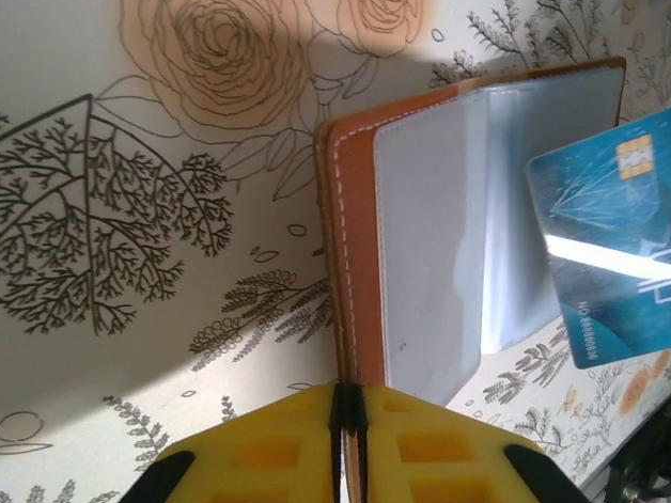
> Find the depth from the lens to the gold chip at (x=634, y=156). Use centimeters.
The camera is 11.2cm from the gold chip at (x=634, y=156).
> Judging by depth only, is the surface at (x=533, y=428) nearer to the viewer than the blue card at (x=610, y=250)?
No
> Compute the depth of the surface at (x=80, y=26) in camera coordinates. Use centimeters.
7.2cm, roughly.
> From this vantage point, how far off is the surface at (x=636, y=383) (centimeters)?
30.1cm or so.
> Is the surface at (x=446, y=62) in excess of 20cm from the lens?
No
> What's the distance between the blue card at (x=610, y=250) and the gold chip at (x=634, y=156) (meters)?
Somewhere around 0.029m.
